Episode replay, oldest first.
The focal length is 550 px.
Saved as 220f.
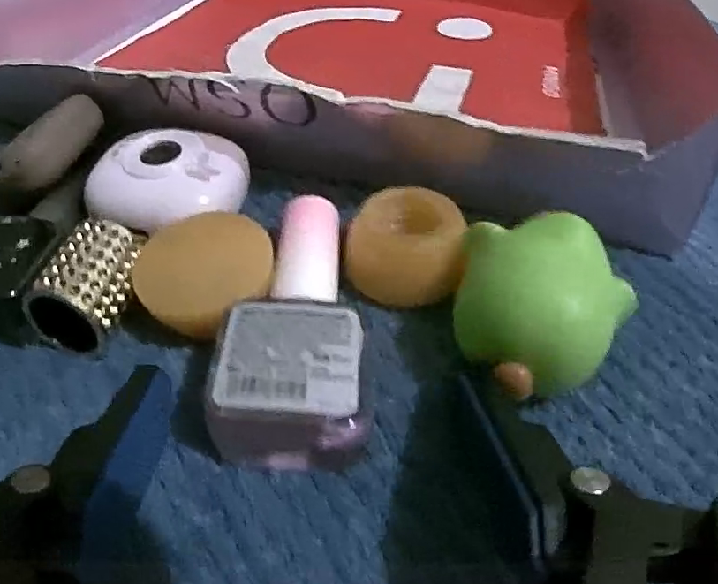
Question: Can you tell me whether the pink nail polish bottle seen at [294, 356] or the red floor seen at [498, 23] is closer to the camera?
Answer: pink nail polish bottle

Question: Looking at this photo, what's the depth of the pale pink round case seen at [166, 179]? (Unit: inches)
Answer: 5.8

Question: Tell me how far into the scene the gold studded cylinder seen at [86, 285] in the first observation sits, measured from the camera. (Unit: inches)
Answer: 4.8

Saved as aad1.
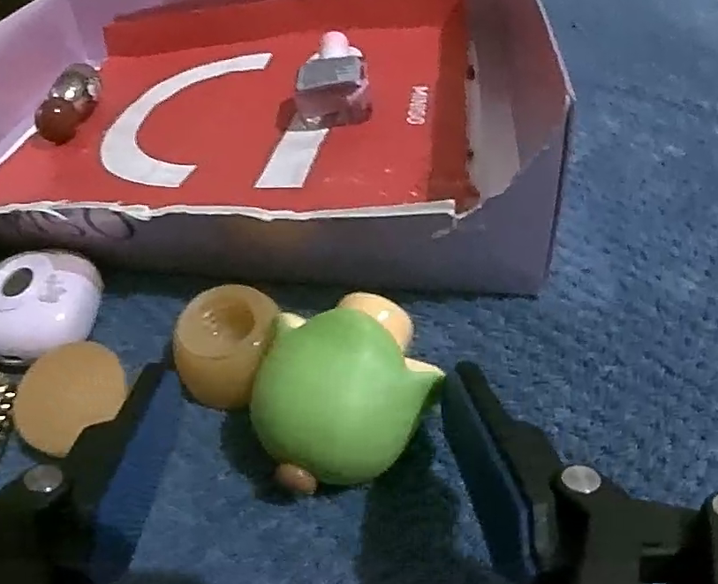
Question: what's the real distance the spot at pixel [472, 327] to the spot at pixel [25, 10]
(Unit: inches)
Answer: 13.8

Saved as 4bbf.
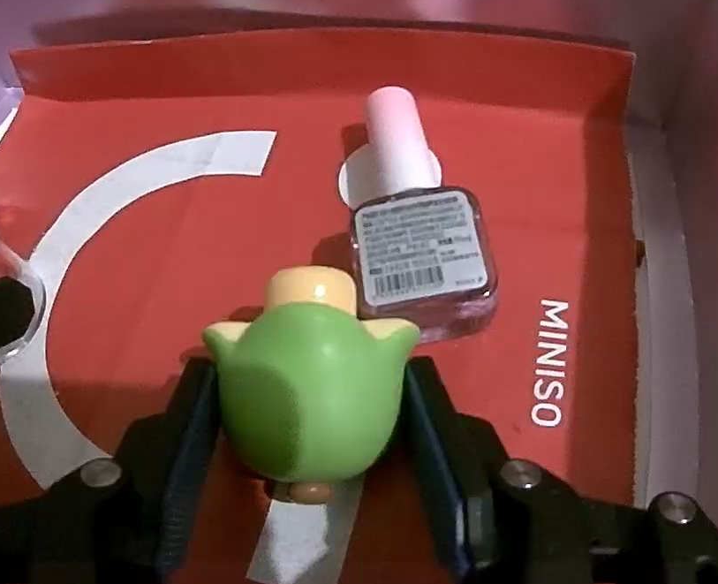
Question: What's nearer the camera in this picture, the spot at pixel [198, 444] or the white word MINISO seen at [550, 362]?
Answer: spot at pixel [198, 444]

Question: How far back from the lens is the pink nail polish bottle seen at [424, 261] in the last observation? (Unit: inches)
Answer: 5.0

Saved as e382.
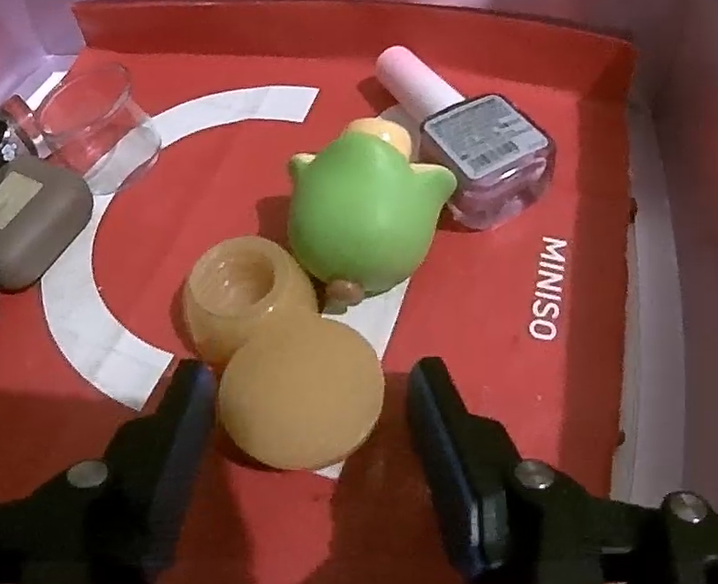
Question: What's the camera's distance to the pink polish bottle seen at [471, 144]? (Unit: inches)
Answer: 5.9

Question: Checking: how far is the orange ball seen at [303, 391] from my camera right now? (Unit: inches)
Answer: 4.5

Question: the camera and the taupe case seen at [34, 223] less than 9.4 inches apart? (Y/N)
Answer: Y

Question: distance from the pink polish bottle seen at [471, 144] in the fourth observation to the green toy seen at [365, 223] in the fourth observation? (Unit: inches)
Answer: 1.8

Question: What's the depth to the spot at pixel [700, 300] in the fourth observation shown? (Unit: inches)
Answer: 5.2

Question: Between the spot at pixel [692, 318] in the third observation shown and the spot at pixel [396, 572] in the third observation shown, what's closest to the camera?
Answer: spot at pixel [396, 572] in the third observation shown

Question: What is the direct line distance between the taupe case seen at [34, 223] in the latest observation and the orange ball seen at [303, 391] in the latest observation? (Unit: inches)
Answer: 4.3

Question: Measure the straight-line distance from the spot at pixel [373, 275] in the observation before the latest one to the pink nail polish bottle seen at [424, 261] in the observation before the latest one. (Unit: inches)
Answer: 0.5

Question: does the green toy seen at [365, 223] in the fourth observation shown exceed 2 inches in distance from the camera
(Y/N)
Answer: Y

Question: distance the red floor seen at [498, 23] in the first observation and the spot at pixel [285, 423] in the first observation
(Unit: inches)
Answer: 11.1

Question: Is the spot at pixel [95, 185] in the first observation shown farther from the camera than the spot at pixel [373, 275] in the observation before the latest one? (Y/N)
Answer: Y

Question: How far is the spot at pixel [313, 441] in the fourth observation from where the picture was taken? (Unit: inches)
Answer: 4.4

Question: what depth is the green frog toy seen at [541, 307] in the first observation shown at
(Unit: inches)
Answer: 4.3

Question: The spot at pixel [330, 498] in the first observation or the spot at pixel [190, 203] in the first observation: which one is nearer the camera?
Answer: spot at pixel [330, 498] in the first observation

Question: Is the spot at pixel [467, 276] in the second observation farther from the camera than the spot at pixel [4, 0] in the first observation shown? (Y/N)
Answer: N

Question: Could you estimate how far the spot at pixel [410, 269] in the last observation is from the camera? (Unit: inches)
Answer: 5.6

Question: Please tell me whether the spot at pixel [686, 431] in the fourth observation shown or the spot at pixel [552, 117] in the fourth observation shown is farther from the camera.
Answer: spot at pixel [552, 117] in the fourth observation shown

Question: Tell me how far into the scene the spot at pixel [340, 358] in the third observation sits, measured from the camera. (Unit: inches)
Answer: 4.1

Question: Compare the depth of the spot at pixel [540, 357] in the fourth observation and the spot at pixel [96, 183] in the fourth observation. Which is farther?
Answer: spot at pixel [96, 183] in the fourth observation

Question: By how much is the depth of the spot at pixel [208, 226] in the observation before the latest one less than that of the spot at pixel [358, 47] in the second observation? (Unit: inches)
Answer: 5.0

